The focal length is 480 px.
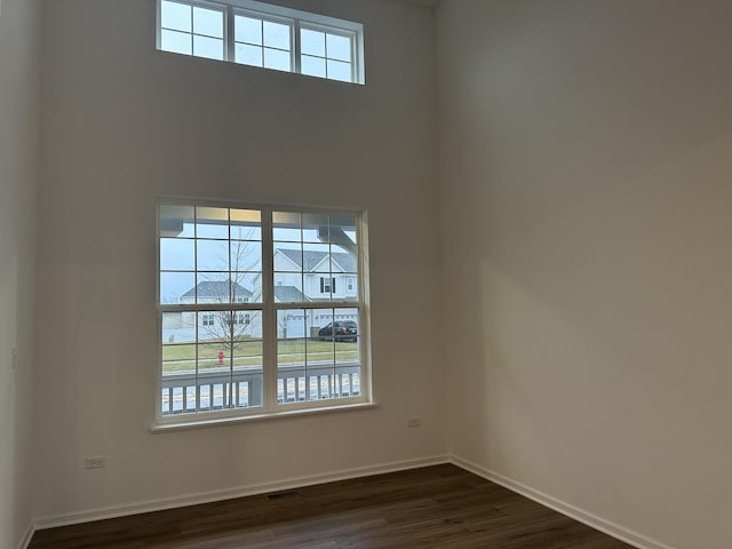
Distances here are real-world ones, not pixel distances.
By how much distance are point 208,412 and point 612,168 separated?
10.9 feet

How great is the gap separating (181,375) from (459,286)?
2460 millimetres

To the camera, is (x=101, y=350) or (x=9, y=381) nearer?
(x=9, y=381)

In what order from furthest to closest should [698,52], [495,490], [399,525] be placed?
[495,490], [399,525], [698,52]

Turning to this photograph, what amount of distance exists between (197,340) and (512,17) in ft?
11.6

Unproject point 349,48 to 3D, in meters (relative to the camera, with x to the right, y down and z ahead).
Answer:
(-0.16, -2.11, 4.52)

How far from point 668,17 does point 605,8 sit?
47 centimetres

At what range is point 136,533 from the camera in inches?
122

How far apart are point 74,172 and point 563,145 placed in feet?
11.3

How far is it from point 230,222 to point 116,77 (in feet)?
4.37

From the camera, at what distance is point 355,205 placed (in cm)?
430

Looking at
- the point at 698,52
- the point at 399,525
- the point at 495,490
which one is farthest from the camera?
the point at 495,490

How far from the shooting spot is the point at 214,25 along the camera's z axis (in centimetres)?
403

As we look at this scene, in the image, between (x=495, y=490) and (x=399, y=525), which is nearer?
(x=399, y=525)

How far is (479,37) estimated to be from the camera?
4.16 meters

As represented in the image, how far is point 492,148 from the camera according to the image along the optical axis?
4.00 metres

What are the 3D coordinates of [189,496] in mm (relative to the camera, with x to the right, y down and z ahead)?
(-1301, 1638, 3559)

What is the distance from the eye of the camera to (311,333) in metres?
4.20

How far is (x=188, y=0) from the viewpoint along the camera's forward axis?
3951 mm

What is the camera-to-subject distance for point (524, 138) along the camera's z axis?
12.1 feet

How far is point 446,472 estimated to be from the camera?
4.16 metres

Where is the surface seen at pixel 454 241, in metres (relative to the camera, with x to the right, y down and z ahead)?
(0.82, -0.30, 4.45)
